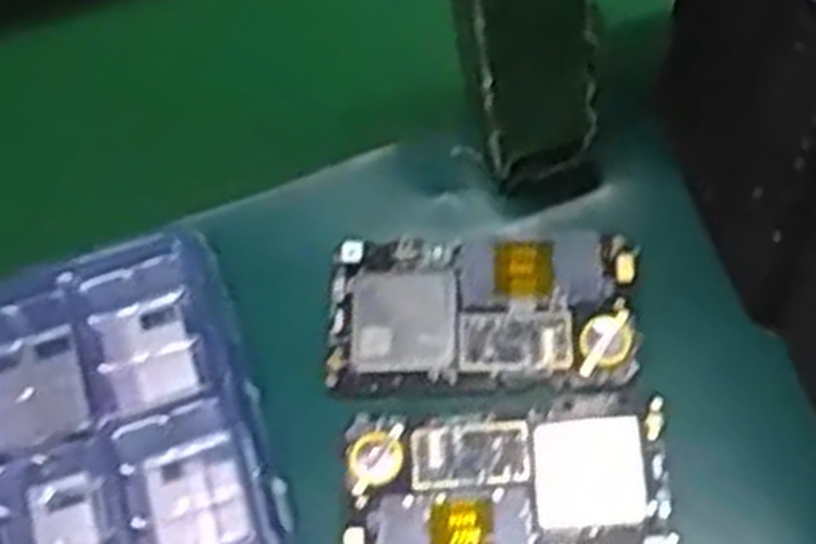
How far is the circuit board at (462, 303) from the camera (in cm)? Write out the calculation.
Edges: (327, 321), (634, 309)
Physical size ≈ 12.4 cm
Size in pixels = √((634 - 327)² + (321 - 309)²) = 307 px
Focal length ≈ 1200 px
Distance from the camera = focal length · physical size / size in pixels = 1200 · 12.4 / 307 = 48.5 cm
